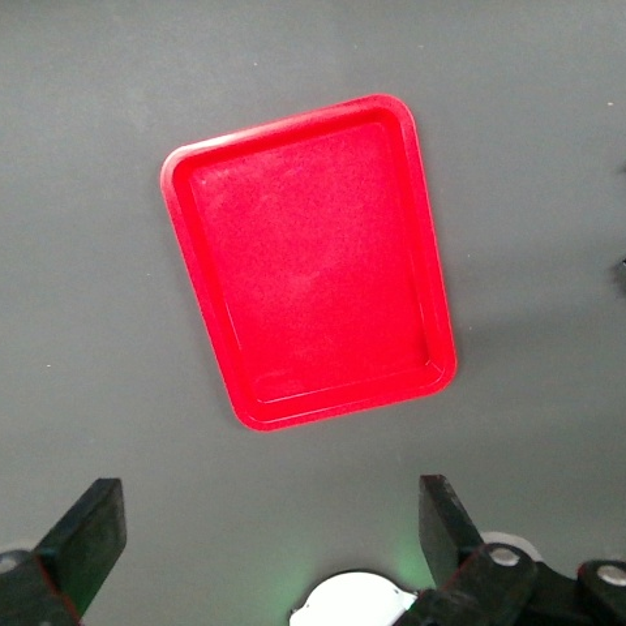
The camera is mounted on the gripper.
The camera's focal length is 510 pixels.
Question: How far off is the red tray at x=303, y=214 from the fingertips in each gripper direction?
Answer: right by 0.007m, up by 0.141m, forward by 0.401m

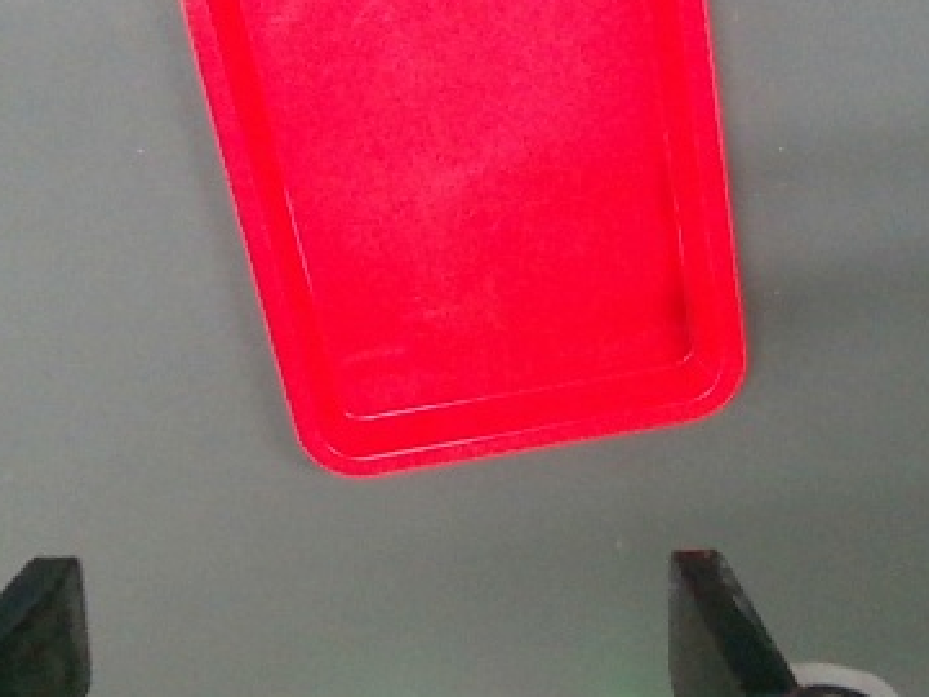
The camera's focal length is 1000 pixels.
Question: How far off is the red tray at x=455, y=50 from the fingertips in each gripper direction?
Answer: right by 0.016m, up by 0.132m, forward by 0.395m

